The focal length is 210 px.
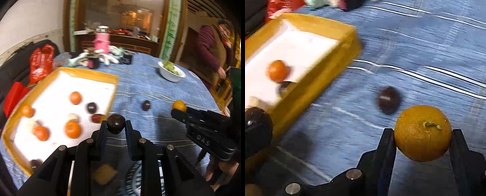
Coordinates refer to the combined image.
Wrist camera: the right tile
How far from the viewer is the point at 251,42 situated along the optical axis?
365 millimetres

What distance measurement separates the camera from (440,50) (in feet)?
0.813

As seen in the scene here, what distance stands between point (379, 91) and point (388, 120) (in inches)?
1.19

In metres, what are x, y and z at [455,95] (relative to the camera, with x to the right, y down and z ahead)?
(0.093, -0.002, 0.200)

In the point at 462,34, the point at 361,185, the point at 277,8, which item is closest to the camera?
the point at 361,185

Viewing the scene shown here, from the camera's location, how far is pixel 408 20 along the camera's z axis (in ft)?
1.037

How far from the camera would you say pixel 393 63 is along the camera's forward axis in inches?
10.10

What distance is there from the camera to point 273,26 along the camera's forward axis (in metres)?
0.388

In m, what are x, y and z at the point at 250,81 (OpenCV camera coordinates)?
(-0.209, -0.025, 0.330)

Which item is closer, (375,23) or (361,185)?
(361,185)

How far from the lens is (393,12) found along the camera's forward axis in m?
0.346

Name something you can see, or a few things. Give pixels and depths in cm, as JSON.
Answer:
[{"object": "orange", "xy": [423, 132], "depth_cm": 10.3}]

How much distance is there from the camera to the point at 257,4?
3.435ft

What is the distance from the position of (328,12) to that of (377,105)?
297 mm

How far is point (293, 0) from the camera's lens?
0.822m

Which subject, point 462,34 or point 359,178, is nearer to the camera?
point 359,178

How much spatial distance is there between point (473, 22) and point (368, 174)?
11.50 inches

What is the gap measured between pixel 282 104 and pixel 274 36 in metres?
0.244
